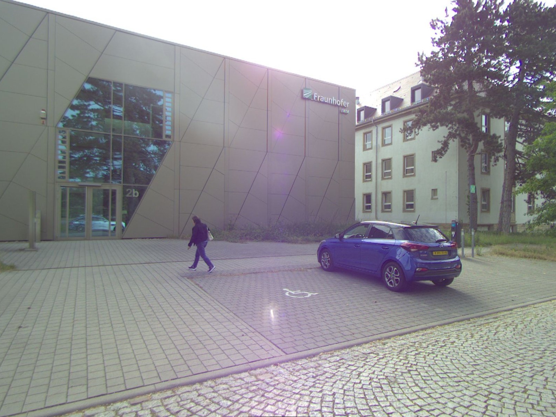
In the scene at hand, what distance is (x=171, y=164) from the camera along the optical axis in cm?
1790

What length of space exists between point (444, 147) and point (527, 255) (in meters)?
19.3

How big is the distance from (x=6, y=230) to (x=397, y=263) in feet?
51.8

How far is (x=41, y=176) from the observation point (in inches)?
598

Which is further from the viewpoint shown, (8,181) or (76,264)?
(8,181)

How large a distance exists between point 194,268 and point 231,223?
1034 centimetres

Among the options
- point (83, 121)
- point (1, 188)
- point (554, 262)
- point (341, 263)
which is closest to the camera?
point (341, 263)

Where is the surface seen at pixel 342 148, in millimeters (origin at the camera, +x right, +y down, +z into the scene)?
(4476, -4008, 23632)

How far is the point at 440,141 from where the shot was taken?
2942 centimetres

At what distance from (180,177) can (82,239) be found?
548cm

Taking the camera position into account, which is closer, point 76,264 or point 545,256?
point 76,264

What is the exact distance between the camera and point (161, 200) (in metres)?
17.7

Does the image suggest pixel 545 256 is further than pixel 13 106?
No

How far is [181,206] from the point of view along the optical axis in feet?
59.7

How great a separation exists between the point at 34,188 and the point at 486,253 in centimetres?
1938

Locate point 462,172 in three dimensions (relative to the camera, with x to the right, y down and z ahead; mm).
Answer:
(16516, -3119, 30373)

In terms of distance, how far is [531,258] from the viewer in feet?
41.5

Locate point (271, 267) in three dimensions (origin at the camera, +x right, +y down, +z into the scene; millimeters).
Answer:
(-180, 1577, 9534)

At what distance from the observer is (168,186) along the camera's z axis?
17.8 meters

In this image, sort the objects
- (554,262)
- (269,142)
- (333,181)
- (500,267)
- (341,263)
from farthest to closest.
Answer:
(333,181)
(269,142)
(554,262)
(500,267)
(341,263)

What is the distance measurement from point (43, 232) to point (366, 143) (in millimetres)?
38243

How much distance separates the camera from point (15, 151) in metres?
14.8

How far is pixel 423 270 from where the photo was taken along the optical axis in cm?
722
